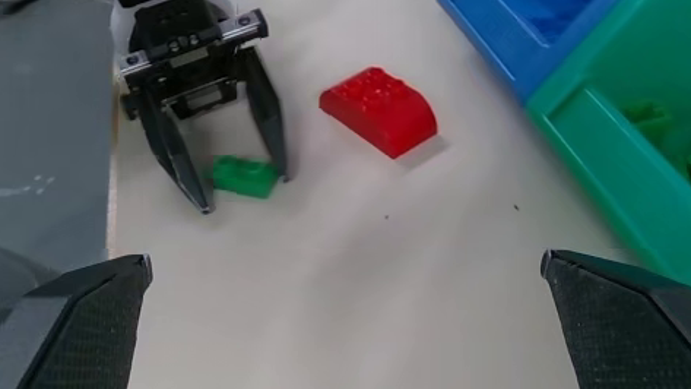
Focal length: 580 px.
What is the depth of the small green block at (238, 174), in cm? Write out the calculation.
Physical span: about 3.3 cm
Opposite edges: (212, 170), (275, 182)
Apparent span = sqrt((275 - 212)^2 + (182 - 170)^2) = 64 px
Distance from the camera = focal length * physical span / apparent span = 580 * 3.3 / 64 = 29.9 cm
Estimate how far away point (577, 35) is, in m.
0.248
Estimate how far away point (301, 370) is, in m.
0.220
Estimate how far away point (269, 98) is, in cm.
29.5
